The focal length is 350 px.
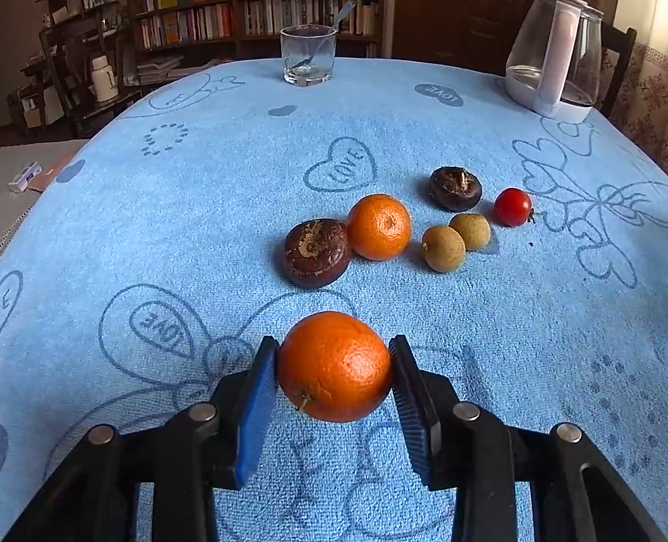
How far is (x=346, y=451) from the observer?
13.6 centimetres

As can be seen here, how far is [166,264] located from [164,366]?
0.074 meters

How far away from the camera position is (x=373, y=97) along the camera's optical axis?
382 mm

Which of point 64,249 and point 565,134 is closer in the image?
point 64,249

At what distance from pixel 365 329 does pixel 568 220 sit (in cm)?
23.8

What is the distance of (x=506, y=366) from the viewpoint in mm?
164

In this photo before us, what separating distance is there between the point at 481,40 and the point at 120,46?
2.262 metres

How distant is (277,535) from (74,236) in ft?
0.801

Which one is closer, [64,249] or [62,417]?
[62,417]

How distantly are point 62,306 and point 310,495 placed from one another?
0.185 m

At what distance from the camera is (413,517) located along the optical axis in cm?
11.5

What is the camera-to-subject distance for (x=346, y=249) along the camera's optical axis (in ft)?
0.632

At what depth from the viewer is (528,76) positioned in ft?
1.377

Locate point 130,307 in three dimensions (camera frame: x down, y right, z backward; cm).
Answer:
(2.3, -12.1, -18.3)

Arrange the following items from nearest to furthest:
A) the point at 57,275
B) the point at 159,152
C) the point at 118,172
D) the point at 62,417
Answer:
1. the point at 62,417
2. the point at 57,275
3. the point at 118,172
4. the point at 159,152

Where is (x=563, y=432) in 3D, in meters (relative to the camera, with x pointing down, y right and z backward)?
(0.038, 0.053, -0.062)

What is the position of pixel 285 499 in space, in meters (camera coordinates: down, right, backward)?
(0.094, -0.020, -0.121)

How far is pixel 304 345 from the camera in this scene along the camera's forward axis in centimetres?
10.4

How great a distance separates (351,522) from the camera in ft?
0.376

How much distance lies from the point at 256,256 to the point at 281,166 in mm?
102

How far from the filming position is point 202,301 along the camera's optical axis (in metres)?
0.190

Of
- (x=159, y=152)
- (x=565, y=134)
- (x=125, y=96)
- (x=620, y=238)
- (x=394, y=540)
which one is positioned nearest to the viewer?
(x=394, y=540)
